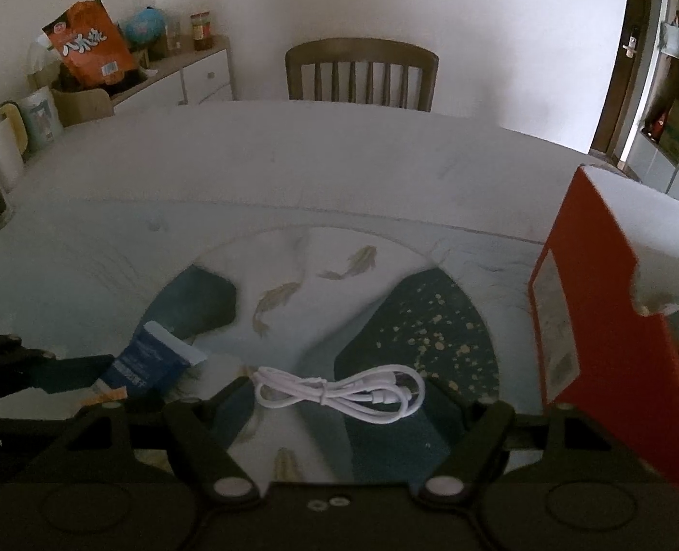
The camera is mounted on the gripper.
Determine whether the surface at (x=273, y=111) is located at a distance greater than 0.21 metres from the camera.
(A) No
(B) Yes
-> (B)
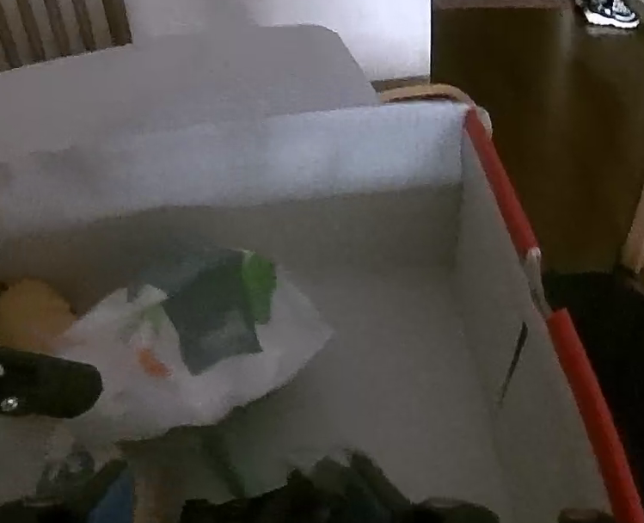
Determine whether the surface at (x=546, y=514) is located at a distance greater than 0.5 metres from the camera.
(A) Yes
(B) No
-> (B)
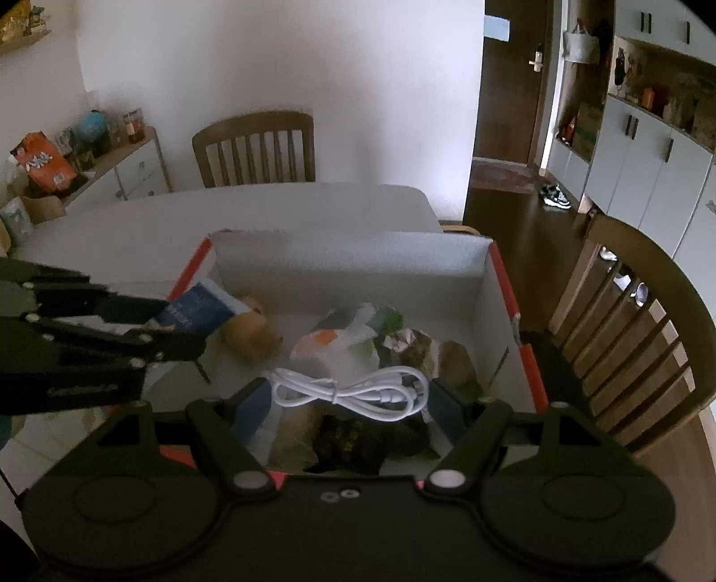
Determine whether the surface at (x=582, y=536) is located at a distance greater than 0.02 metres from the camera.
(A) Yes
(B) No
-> (A)
